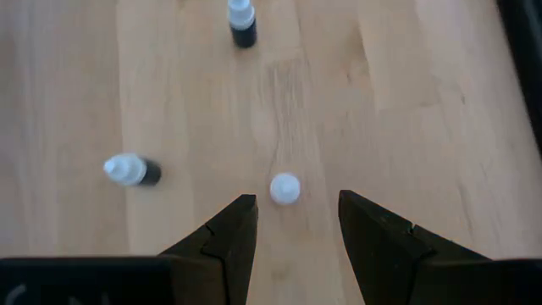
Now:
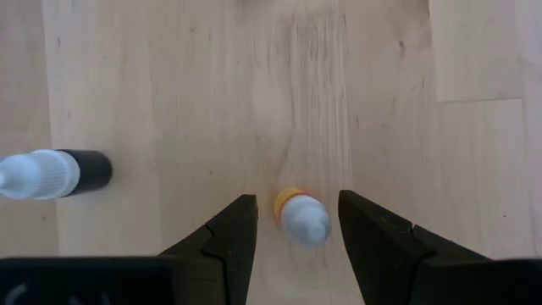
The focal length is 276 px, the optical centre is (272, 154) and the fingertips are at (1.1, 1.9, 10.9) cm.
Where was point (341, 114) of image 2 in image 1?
[311, 125]
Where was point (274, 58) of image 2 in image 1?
[263, 93]
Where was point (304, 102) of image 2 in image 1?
[285, 120]
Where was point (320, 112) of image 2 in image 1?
[296, 125]
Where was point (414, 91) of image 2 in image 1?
[361, 105]
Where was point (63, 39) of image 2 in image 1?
[131, 90]
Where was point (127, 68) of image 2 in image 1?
[170, 106]
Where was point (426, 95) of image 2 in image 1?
[370, 107]
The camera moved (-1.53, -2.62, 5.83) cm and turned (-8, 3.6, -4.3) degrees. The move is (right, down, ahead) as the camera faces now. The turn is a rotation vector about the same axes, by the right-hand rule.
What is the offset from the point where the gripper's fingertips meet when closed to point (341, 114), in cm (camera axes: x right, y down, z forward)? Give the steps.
Match in image 1: (311, 125)
Lens distortion: small
Without the rotation = (311, 125) rotated by (8, -3.6, 4.3) degrees = (298, 88)
Shift in x = 298 - 341 = -43 px
Pixels from centre = 298 - 272 = 26 px
Depth = (focal length · move right - pixels from centre · move ahead) / shift = (276 · (-1.53) - 26 · 5.83) / (-43) = (-422.28 - 151.58) / (-43) = -573.86 / (-43) = 13.3 cm
Right of the camera = (x - centre x) · depth / focal length = (341 - 272) · 13.3 / 276 = 3.3 cm
Down from the camera = (y - centre y) · depth / focal length = (114 - 154) · 13.3 / 276 = -1.9 cm
Offset = (right, down, depth) - fingertips = (3.3, -1.9, 13.3) - (1.1, 1.9, 10.9) = (2.2, -3.8, 2.4) cm
If I closed now, would that point be between the fingertips? no
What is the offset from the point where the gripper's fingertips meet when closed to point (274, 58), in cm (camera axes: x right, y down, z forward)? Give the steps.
Match in image 1: (263, 93)
Lens distortion: small
Without the rotation = (263, 93) rotated by (8, -3.6, 4.3) degrees = (251, 50)
Shift in x = 251 - 274 = -23 px
Pixels from centre = 251 - 272 = -21 px
Depth = (focal length · move right - pixels from centre · move ahead) / shift = (276 · (-1.53) - (-21) · 5.83) / (-23) = (-422.28 - (-122.43)) / (-23) = -299.85 / (-23) = 13.0 cm
Right of the camera = (x - centre x) · depth / focal length = (274 - 272) · 13.0 / 276 = 0.1 cm
Down from the camera = (y - centre y) · depth / focal length = (58 - 154) · 13.0 / 276 = -4.5 cm
Offset = (right, down, depth) - fingertips = (0.1, -4.5, 13.0) - (1.1, 1.9, 10.9) = (-1.0, -6.4, 2.1) cm
If I closed now, would that point be between the fingertips? no
